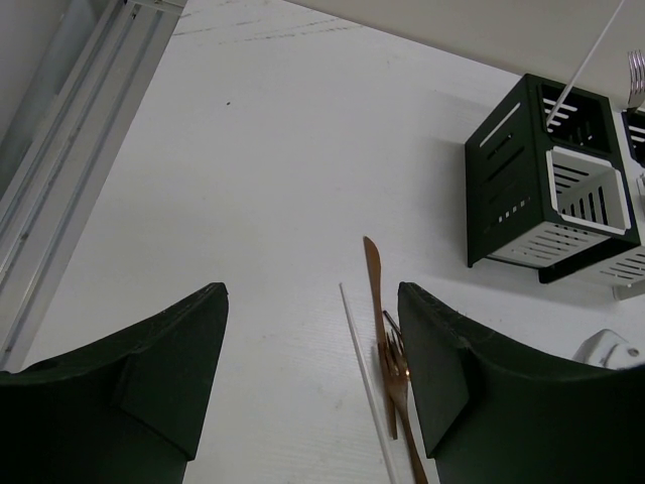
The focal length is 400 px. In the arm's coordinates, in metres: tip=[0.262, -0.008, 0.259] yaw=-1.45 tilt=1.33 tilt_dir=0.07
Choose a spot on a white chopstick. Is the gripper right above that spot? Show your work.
White chopstick: at (367, 382)
Where the gripper would land: (261, 374)
Error right in the image ≈ 0.104 m
Error up in the image ≈ -0.005 m
Image right, in the arm's axes = (cos(yaw), sin(yaw)) = (cos(-1.45), sin(-1.45)) = (0.121, -0.993)
Image up, in the arm's axes = (-sin(yaw), cos(yaw)) = (0.993, 0.121)
Move = error right · image right + error up · image up = 0.104 · (0.121, -0.993) + (-0.005) · (0.993, 0.121) = (0.008, -0.104) m
Target = tip + move = (0.262, -0.008) + (0.008, -0.104) = (0.270, -0.112) m
Distance to move = √(0.008² + (-0.104)²) = 0.104 m
Lined up (within 0.02 m)? 0.104 ≥ 0.02, so no
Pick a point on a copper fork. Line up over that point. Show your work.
Copper fork: at (399, 389)
Where the gripper would land: (261, 374)
Error right in the image ≈ 0.137 m
Error up in the image ≈ -0.012 m
Image right, in the arm's axes = (cos(yaw), sin(yaw)) = (cos(-1.45), sin(-1.45)) = (0.121, -0.993)
Image up, in the arm's axes = (-sin(yaw), cos(yaw)) = (0.993, 0.121)
Move = error right · image right + error up · image up = 0.137 · (0.121, -0.993) + (-0.012) · (0.993, 0.121) = (0.005, -0.137) m
Target = tip + move = (0.262, -0.008) + (0.005, -0.137) = (0.267, -0.145) m
Distance to move = √(0.005² + (-0.137)²) = 0.137 m
Lined up to begin with (within 0.02 m)? 0.137 ≥ 0.02, so no
